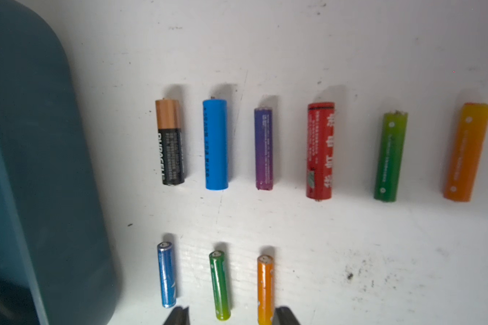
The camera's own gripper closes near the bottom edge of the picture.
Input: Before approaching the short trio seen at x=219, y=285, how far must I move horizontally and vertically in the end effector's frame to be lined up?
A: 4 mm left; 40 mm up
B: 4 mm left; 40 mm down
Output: B
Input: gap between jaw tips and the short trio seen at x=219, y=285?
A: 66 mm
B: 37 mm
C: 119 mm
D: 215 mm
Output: A
